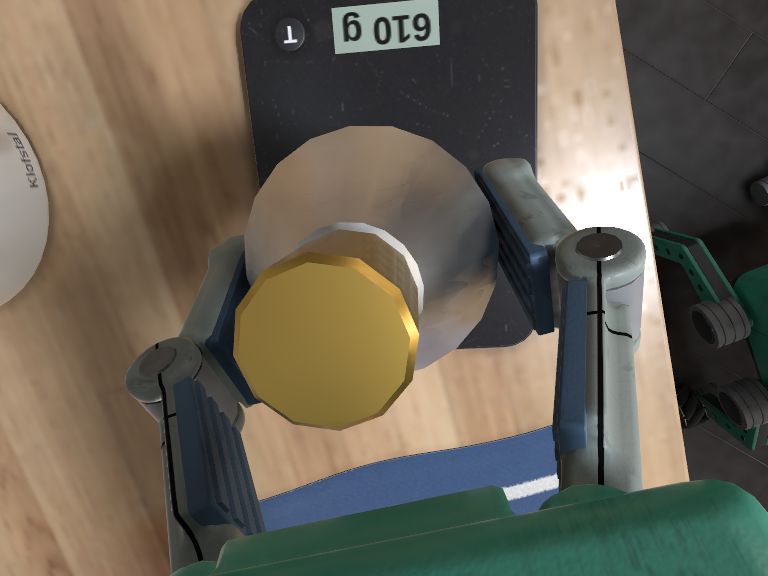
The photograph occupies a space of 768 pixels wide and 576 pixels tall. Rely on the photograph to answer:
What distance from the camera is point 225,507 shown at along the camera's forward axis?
0.072 meters

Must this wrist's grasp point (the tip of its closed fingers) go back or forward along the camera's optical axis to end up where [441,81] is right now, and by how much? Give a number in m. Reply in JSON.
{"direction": "forward", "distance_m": 0.154}

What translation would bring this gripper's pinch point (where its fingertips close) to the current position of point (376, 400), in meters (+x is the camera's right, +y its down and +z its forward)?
(0.001, 0.022, -0.070)

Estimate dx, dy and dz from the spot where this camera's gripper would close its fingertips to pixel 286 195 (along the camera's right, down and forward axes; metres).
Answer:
(-0.017, -0.009, -0.032)

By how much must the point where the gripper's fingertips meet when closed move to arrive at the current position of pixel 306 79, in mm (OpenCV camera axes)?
(-43, -113, 158)

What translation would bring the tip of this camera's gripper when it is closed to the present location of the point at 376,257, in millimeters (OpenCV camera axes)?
(1, 5, -66)

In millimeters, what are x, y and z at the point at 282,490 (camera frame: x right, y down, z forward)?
(-77, 154, 370)

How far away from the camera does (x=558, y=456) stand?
0.228 feet

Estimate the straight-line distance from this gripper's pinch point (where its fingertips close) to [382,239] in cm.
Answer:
5.1

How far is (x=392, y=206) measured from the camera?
0.083m

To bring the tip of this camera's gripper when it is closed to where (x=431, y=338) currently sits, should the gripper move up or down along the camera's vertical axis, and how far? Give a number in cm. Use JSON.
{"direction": "down", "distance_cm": 1.8}

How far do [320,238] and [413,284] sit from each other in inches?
0.61

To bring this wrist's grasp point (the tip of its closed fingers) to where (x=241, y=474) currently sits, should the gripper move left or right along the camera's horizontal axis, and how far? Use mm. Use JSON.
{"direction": "left", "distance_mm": 24}

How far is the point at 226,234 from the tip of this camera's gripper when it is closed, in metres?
0.228

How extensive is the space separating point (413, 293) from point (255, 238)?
0.048 m

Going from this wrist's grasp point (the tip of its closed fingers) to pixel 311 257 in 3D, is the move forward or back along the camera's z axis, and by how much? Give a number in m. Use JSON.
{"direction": "back", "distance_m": 0.073}

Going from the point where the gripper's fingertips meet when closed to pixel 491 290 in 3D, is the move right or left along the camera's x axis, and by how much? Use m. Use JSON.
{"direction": "right", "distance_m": 0.027}

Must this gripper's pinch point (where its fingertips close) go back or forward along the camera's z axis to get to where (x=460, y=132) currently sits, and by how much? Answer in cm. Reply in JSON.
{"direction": "forward", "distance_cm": 16.0}

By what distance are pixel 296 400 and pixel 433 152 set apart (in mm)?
66

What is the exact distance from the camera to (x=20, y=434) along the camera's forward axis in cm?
37.4
